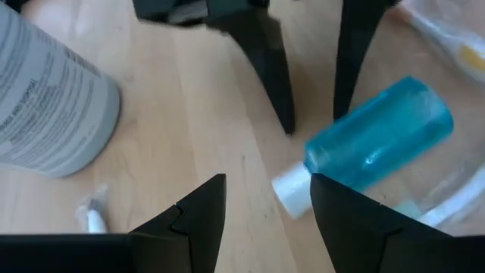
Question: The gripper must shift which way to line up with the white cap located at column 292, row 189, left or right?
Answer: right

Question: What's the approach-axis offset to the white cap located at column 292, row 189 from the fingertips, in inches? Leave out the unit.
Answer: 0.6

